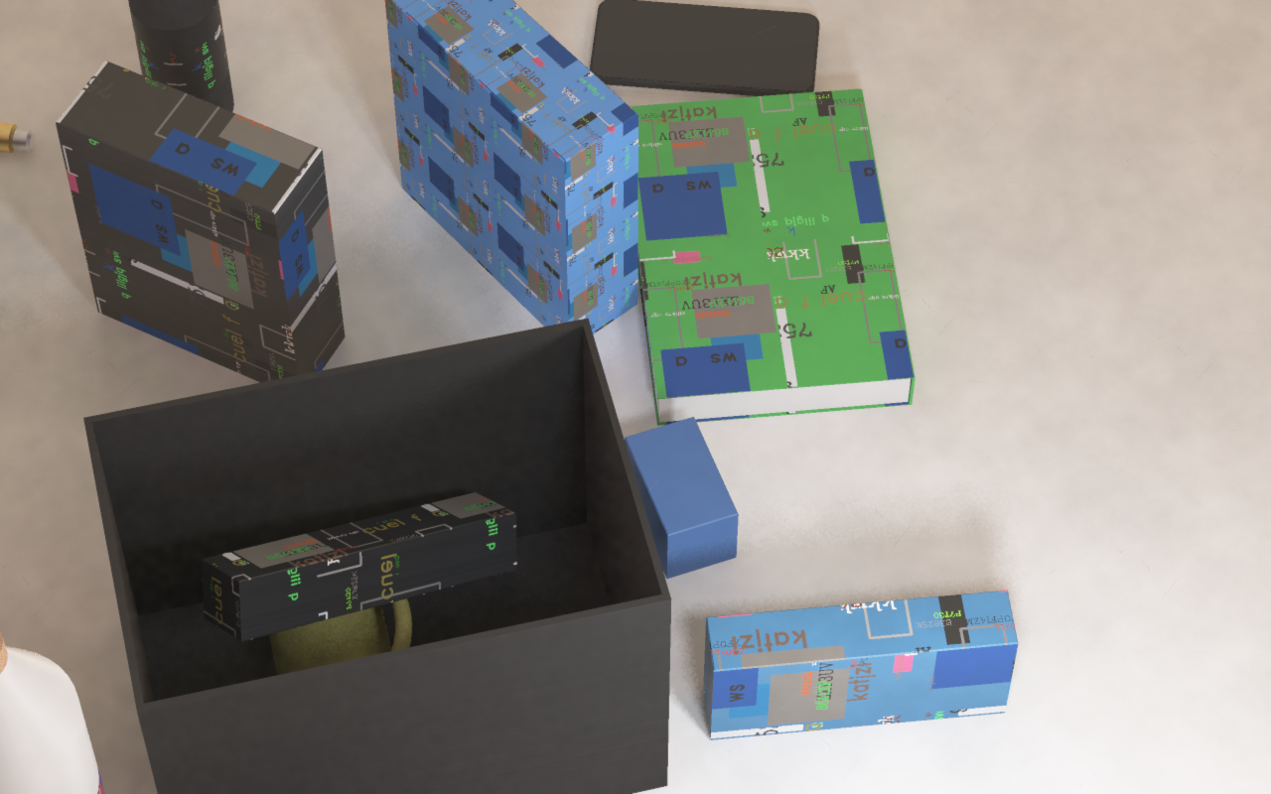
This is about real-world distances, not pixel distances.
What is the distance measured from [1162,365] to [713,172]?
331mm

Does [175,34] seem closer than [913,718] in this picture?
No

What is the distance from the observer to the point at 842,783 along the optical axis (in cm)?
199.8

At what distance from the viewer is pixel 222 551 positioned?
2026mm

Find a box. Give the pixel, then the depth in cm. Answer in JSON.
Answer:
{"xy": [518, 155], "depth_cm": 206.9}

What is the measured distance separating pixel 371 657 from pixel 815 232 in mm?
549

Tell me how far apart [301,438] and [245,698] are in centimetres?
21.1

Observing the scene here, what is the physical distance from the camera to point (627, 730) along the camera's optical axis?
192.8 centimetres

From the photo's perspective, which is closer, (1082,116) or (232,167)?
(232,167)

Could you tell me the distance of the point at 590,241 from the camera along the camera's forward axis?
2.106m

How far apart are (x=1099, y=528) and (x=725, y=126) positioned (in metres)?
0.391

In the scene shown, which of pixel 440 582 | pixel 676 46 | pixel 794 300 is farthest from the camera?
pixel 676 46

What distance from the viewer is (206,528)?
6.565 ft

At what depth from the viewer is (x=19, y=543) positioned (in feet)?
6.878

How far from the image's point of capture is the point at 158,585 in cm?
203.9

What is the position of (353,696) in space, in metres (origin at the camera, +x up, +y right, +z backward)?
(-0.167, -0.157, -1.818)

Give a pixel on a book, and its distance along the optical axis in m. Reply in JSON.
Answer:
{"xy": [767, 259], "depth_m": 2.189}

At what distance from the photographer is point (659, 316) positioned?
7.092 feet

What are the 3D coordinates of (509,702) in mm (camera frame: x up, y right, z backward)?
(-175, -72, -1866)
